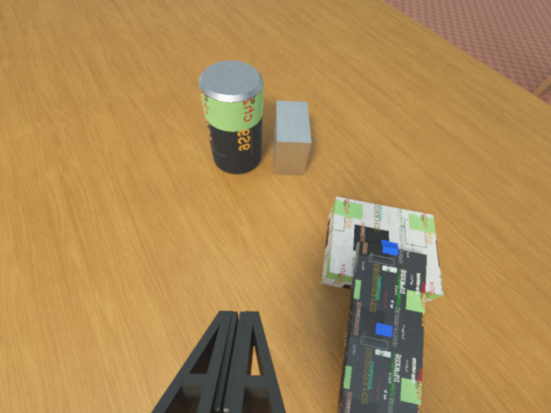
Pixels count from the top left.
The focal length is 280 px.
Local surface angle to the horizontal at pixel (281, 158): 90 degrees
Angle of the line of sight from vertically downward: 32 degrees
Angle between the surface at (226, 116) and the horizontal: 90 degrees
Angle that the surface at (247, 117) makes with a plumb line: 0 degrees
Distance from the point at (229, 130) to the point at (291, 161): 90 mm
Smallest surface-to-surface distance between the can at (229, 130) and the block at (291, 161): 17 mm
